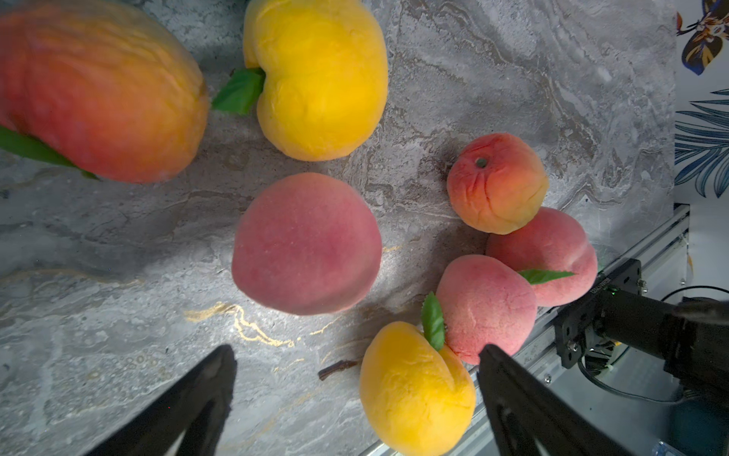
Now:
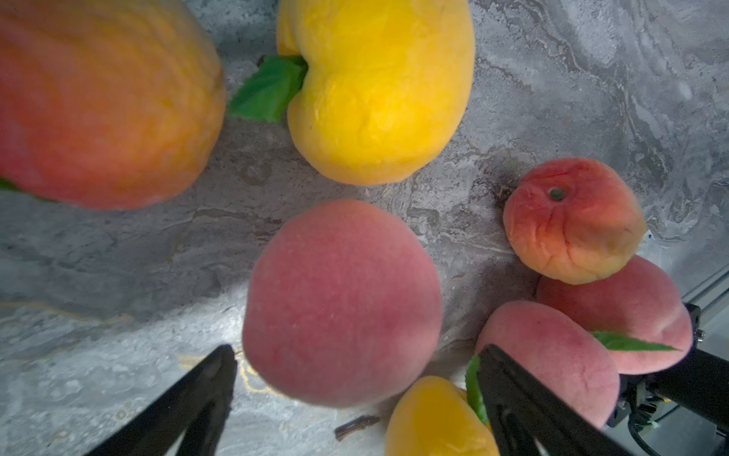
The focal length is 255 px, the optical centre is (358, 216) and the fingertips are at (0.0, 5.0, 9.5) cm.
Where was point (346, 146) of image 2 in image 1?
[295, 128]
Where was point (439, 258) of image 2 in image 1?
[396, 224]
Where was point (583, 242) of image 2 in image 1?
[499, 197]
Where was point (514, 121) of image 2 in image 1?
[451, 108]
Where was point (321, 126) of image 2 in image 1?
[277, 115]
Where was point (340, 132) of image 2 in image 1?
[290, 118]
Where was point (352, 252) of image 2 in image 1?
[305, 202]
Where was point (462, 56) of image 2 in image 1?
[373, 59]
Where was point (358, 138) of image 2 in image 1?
[302, 122]
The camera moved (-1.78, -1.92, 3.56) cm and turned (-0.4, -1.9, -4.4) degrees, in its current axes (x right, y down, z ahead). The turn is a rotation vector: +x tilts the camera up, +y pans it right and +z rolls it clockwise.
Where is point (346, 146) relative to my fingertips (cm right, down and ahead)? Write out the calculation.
Same point in image 1: (295, 128)
Lens distortion: small
With the camera's turn undone = (295, 128) rotated by (0.4, 1.9, 4.4) degrees = (311, 122)
Disparity in x = 311 - 346 = -35 px
Pixels from centre = 311 - 358 = -47 px
Depth = (focal length * move right - pixels from centre * move ahead) / disparity = (255 * (-1.78) - (-47) * 3.56) / (-35) = (-453.9 - (-167.32)) / (-35) = -286.58 / (-35) = 8.2 cm
Right of the camera: about -0.4 cm
Down from the camera: about -2.1 cm
Offset = (right, down, depth) - fingertips = (-0.4, -2.1, 8.2) - (0.0, 5.0, 9.5) = (-0.4, -7.1, -1.3) cm
Is that point where the fingertips would close? no
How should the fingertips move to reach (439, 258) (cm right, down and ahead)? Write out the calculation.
Same point in image 1: (396, 224)
Lens distortion: small
With the camera's turn undone = (396, 224) rotated by (0.4, 1.9, 4.4) degrees = (404, 225)
Disparity in x = 404 - 439 = -35 px
Pixels from centre = 404 - 358 = 46 px
Depth = (focal length * move right - pixels from centre * move ahead) / disparity = (255 * (-1.78) - 46 * 3.56) / (-35) = (-453.9 - 163.76) / (-35) = -617.66 / (-35) = 17.6 cm
Right of the camera: about 5.6 cm
Down from the camera: about 2.7 cm
Offset = (right, down, depth) - fingertips = (5.6, 2.7, 17.6) - (0.0, 5.0, 9.5) = (5.6, -2.3, 8.1) cm
Is that point where the fingertips would close? no
